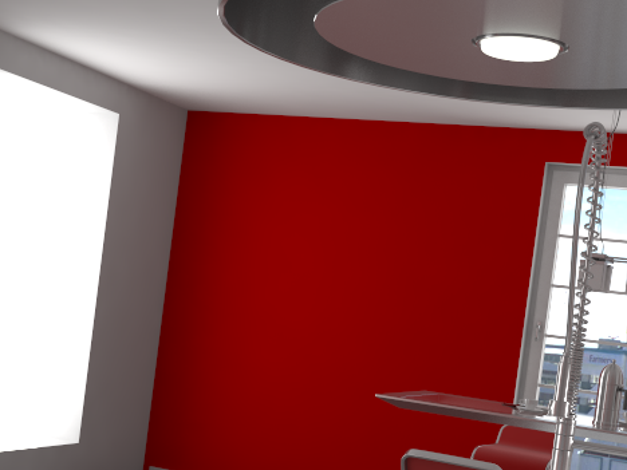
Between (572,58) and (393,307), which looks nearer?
(572,58)

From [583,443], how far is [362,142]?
541cm

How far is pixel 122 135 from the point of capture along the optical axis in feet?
24.8

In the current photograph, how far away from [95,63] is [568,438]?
196 inches

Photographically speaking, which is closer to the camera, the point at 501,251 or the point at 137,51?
the point at 137,51

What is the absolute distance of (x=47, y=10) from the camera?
18.7 ft

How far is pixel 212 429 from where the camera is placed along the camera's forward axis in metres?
8.05

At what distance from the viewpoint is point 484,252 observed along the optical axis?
7507 millimetres

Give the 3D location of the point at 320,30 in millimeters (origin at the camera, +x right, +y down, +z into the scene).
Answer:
(7, -224, 1330)

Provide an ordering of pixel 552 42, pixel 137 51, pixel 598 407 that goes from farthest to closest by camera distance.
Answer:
1. pixel 137 51
2. pixel 598 407
3. pixel 552 42

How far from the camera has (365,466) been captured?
25.1 ft

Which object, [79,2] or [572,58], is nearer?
[572,58]

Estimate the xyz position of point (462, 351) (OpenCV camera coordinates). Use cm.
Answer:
(93, 73, 749)

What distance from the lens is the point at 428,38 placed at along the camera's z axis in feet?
4.30

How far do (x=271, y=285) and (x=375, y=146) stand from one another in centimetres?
115

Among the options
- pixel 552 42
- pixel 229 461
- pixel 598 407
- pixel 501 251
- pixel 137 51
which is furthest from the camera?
pixel 229 461

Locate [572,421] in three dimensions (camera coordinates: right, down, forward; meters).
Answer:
(0.55, 0.40, 2.57)

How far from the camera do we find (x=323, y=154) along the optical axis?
7.96 m

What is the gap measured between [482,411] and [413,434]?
2.53 metres

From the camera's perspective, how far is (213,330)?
812 centimetres

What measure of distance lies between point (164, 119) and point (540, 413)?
12.2 feet

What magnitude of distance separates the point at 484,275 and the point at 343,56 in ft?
19.8

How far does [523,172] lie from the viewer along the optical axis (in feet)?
24.5
